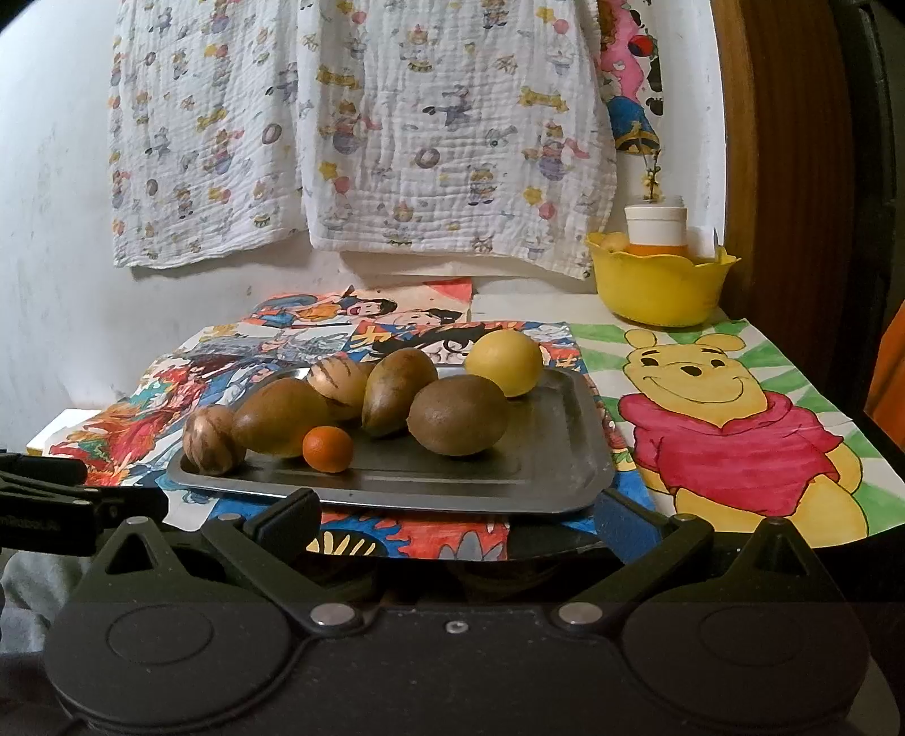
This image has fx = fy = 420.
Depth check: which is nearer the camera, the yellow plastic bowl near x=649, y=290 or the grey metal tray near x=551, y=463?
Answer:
Pretty sure it's the grey metal tray.
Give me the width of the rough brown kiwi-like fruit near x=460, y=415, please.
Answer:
Approximately 0.063m.
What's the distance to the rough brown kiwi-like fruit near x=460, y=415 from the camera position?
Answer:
Looks like 0.257m.
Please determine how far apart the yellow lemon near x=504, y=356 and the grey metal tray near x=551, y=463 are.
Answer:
About 0.101m, straight-line.
